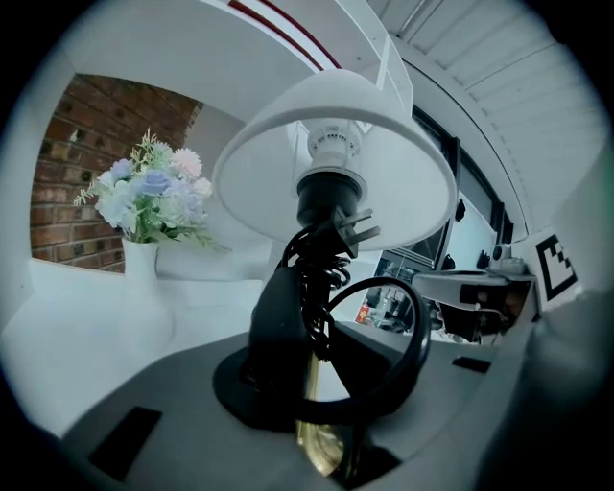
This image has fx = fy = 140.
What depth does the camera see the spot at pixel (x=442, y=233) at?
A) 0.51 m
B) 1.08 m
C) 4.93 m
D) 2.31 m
B) 1.08 m

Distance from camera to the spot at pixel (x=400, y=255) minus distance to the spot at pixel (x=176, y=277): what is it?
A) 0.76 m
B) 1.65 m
A) 0.76 m

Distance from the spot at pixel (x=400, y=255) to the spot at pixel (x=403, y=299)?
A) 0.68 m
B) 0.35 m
A) 0.68 m

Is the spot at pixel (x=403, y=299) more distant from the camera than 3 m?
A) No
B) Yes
A) No

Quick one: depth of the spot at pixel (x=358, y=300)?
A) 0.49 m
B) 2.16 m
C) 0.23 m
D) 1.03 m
A) 0.49 m

